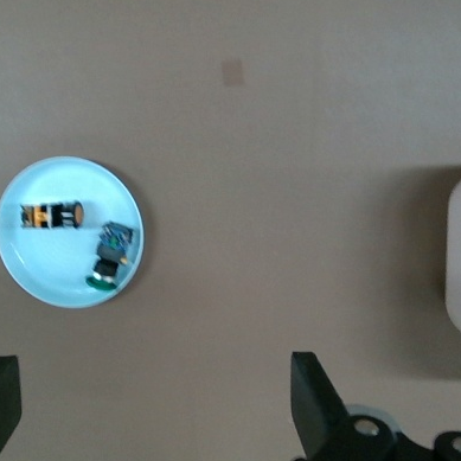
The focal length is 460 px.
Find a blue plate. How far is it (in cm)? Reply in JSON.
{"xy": [50, 261], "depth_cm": 58.3}
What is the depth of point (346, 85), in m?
0.525
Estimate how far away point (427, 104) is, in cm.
51.8
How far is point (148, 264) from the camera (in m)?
0.571
